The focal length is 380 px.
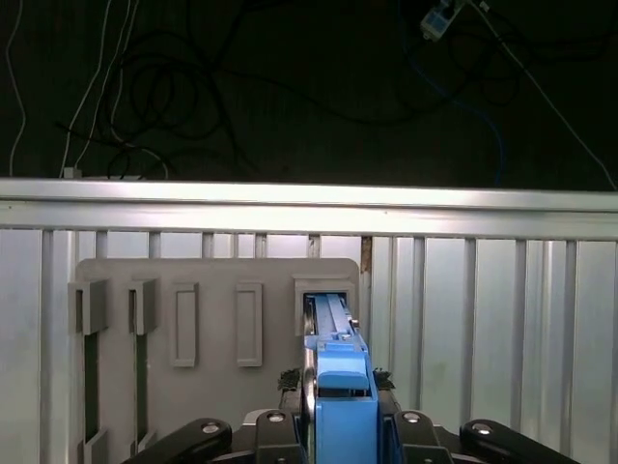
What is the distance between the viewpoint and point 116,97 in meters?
1.117

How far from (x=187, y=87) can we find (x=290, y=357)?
104.4 cm

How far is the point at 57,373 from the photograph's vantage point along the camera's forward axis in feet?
0.930

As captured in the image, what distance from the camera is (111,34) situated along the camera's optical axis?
1116 millimetres

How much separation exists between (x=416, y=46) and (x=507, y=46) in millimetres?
274

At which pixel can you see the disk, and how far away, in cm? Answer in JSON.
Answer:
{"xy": [342, 385], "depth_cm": 12.6}

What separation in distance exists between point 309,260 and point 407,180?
0.918m

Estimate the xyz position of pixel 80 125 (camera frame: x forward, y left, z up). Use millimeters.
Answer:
(1118, 675, 329)

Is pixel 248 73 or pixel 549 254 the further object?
pixel 248 73

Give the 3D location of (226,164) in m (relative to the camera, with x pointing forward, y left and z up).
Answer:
(1.117, 0.241, 0.210)

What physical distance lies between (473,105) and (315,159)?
1.641ft

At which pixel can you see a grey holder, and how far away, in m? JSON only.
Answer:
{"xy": [212, 280], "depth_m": 0.277}

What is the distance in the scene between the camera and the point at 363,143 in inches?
44.28

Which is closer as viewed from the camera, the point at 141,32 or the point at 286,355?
the point at 286,355

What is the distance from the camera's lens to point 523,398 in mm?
294

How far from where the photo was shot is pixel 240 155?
1.117 metres

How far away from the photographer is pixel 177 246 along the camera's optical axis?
0.936ft

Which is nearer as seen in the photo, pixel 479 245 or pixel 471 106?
pixel 479 245

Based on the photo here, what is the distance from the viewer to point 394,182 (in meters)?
1.132
